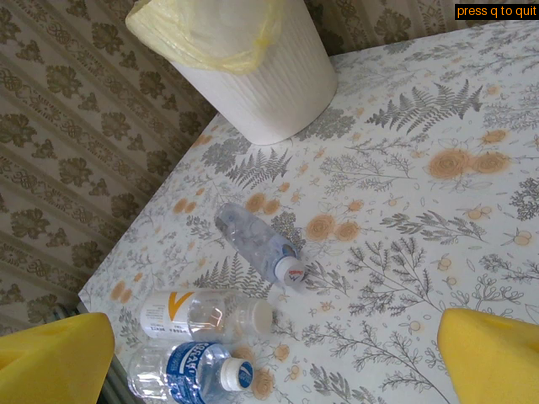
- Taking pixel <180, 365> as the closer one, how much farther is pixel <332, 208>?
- 3.8 inches
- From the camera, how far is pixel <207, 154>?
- 30.0 inches
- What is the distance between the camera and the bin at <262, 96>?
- 21.0 inches
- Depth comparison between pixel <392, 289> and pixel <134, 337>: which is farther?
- Pixel <134, 337>
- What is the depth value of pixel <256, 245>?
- 17.6 inches
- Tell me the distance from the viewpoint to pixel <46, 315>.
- 28.6 inches
